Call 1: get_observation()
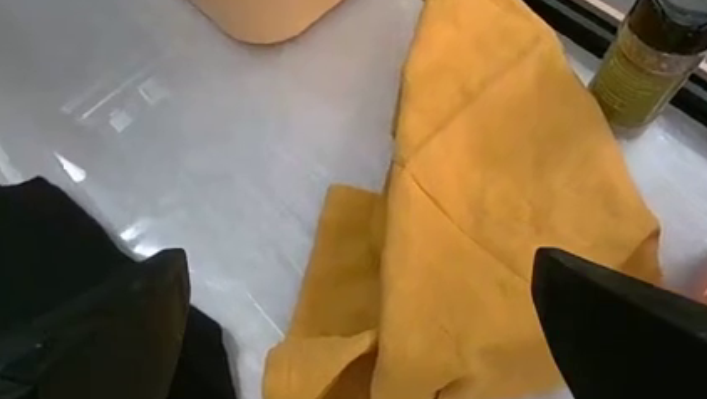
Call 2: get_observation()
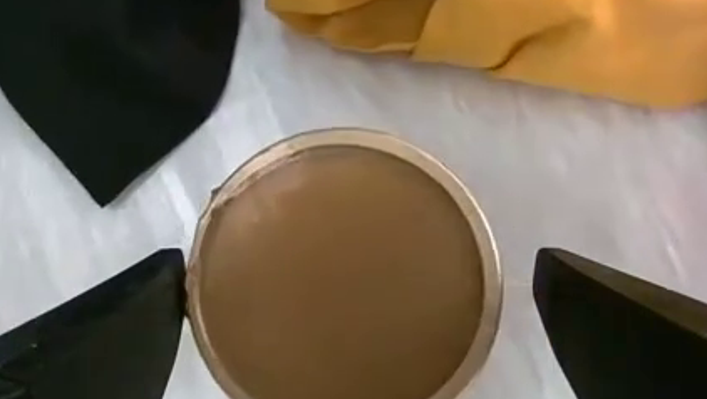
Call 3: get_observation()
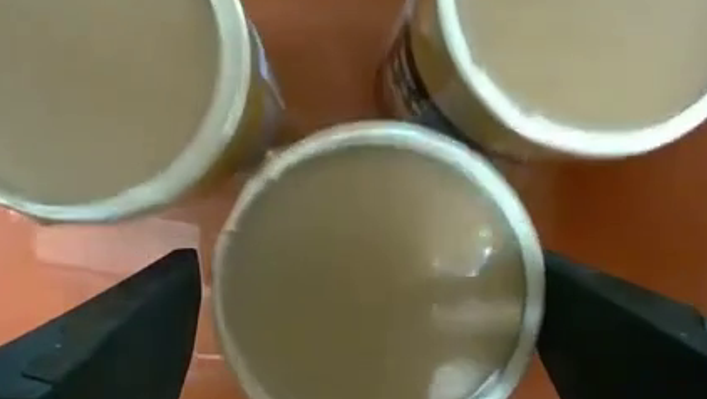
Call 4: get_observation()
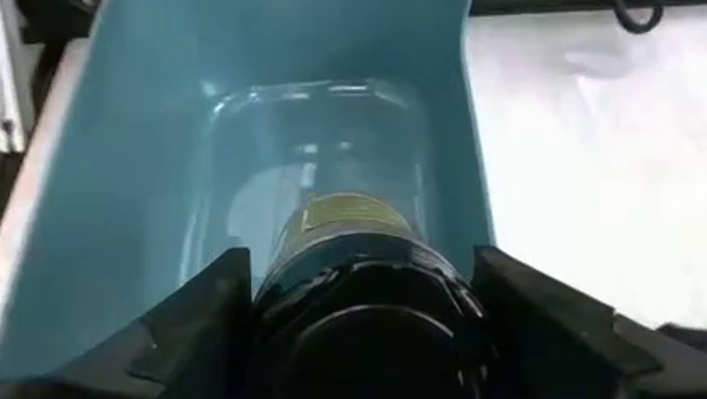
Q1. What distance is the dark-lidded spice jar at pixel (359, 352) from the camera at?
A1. Roughly 79 mm from the viewpoint.

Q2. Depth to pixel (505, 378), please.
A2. Its depth is about 89 mm.

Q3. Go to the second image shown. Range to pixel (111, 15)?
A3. I'd estimate 191 mm.

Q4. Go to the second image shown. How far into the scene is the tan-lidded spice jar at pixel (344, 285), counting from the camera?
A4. About 104 mm.

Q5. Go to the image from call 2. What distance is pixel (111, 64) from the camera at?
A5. Somewhere near 196 mm.

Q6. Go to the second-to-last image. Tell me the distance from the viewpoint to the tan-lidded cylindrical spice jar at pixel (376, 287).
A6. Depth: 95 mm.

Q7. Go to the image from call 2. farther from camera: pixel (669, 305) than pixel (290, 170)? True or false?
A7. False.

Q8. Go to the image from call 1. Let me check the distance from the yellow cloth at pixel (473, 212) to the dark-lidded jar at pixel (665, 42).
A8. Straight line: 126 mm.

